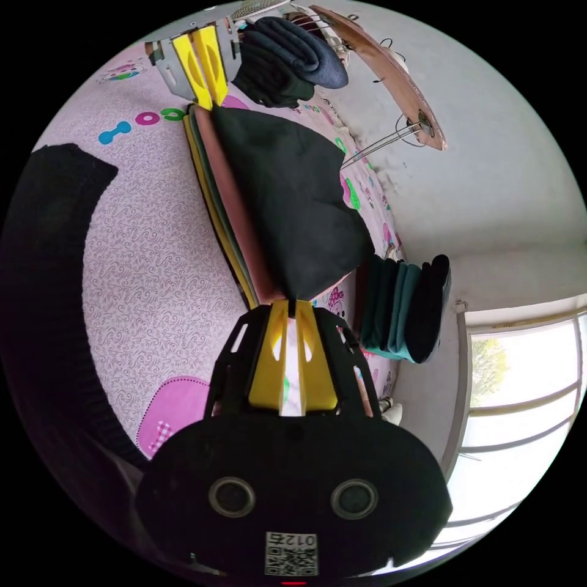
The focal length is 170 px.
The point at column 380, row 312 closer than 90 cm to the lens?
yes
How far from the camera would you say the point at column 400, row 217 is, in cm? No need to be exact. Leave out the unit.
110
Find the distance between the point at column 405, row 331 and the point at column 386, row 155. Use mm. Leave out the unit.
1140
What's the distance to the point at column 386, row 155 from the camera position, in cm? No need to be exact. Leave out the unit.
78
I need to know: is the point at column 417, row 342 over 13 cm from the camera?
yes
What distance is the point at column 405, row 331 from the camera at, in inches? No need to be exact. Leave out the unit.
14
